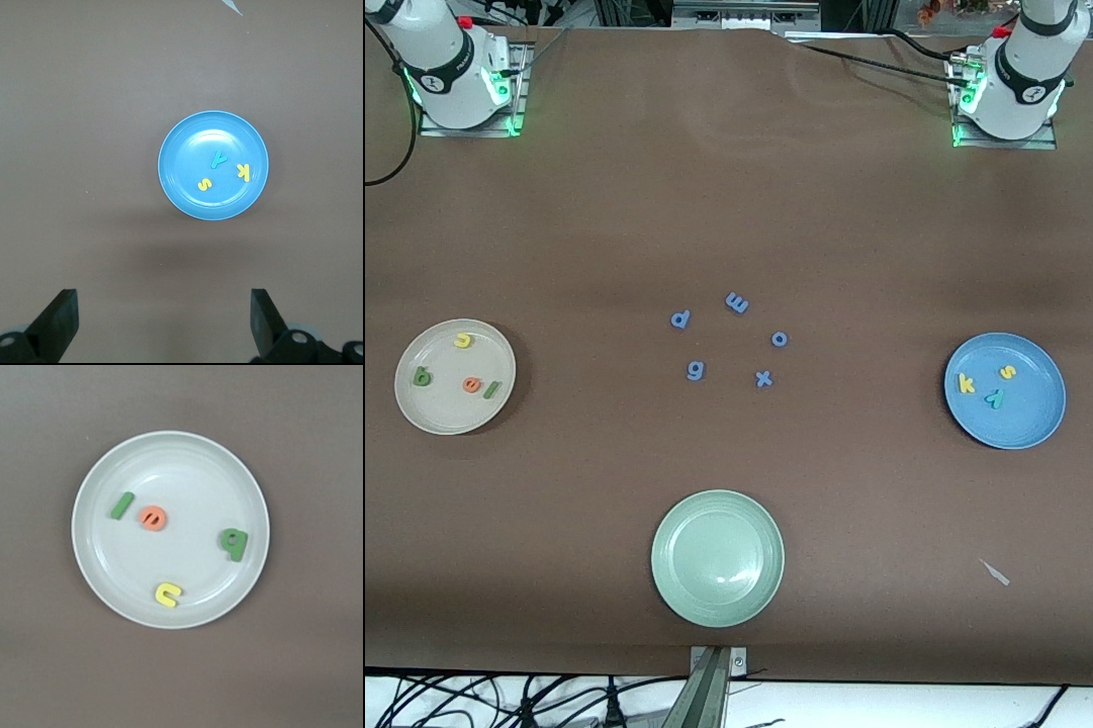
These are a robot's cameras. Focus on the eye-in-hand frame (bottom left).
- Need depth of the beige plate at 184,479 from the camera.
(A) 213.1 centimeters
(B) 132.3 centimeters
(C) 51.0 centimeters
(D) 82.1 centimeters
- C
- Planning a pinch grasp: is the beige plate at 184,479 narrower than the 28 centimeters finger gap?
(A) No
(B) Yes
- B
